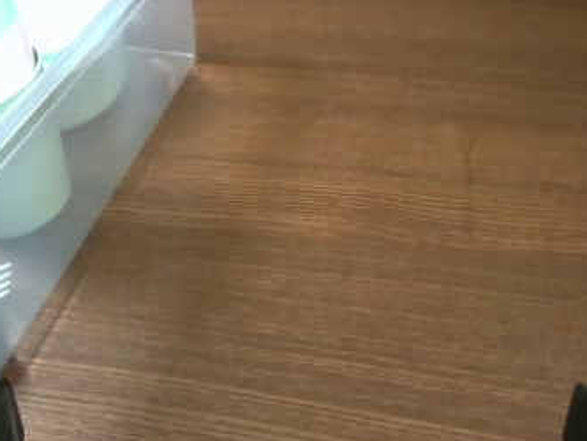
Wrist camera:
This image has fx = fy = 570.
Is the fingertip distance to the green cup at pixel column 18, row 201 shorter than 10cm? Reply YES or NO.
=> NO
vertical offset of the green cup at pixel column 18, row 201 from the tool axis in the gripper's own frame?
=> down 2.4cm
